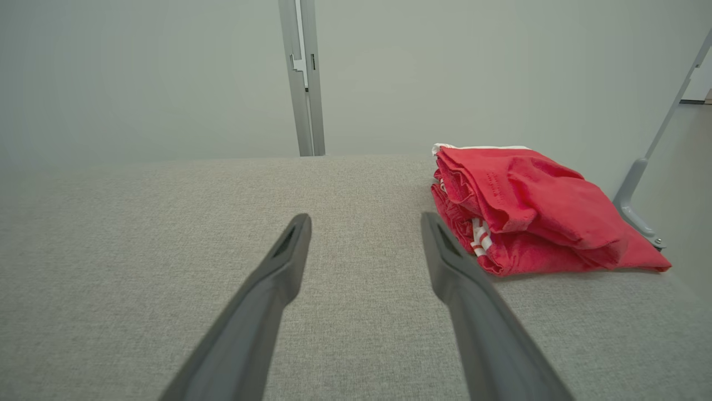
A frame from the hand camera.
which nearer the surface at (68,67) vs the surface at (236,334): surface at (236,334)
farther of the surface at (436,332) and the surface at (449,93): surface at (449,93)
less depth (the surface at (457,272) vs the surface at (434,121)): surface at (457,272)
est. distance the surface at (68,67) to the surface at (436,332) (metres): 1.008
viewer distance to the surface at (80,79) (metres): 0.668
